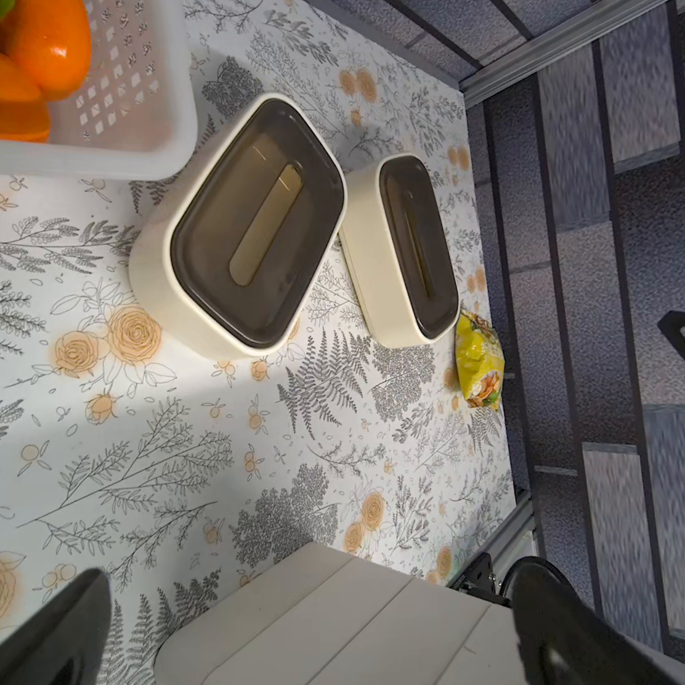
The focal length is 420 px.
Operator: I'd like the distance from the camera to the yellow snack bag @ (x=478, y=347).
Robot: About 0.614 metres.
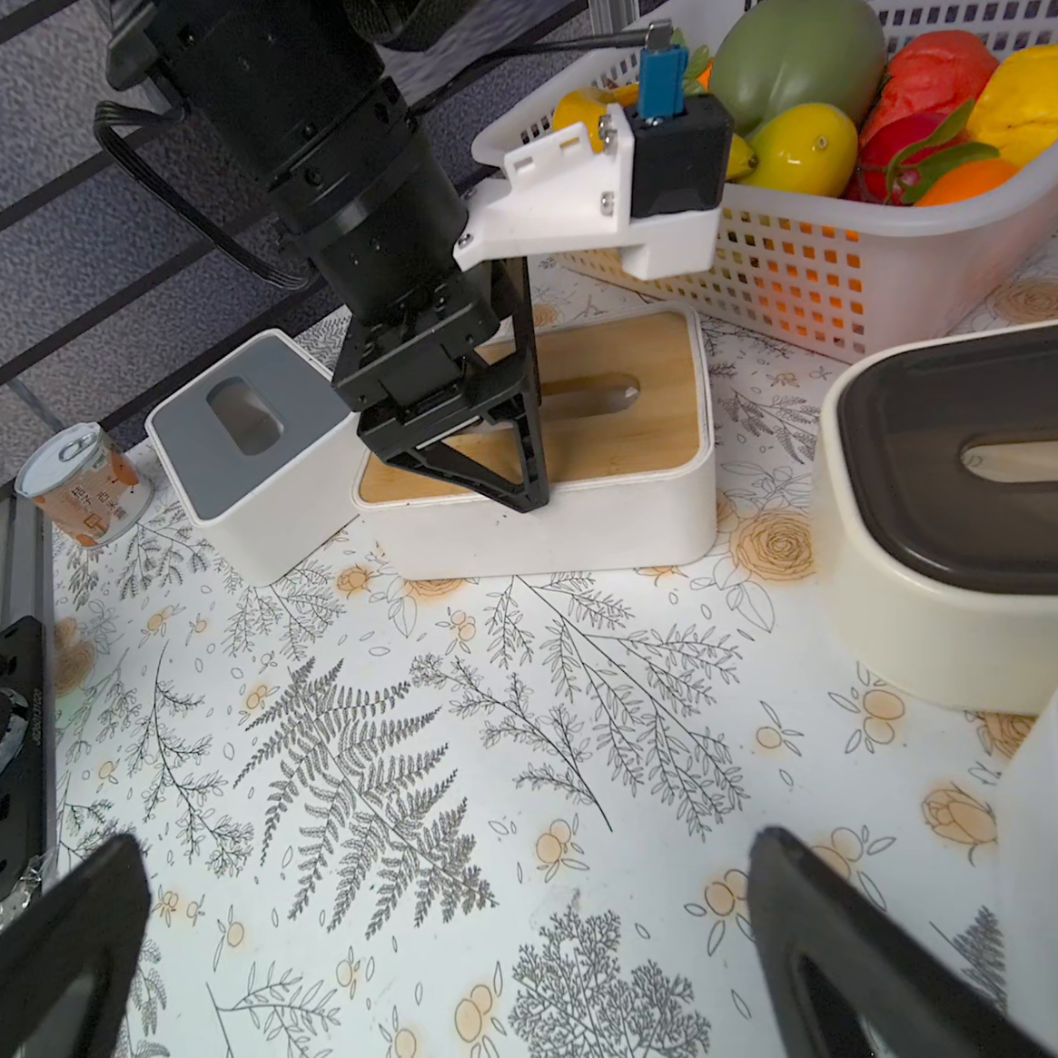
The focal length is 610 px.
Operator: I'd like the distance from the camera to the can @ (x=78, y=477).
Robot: About 0.468 metres.
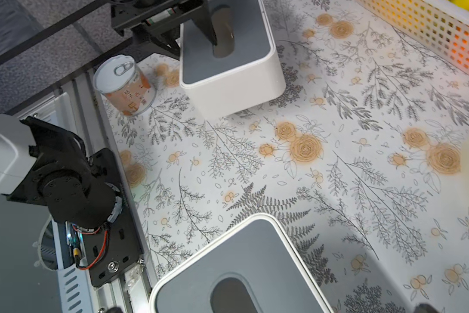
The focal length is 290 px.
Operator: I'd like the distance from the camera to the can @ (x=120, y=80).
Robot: About 0.466 metres.
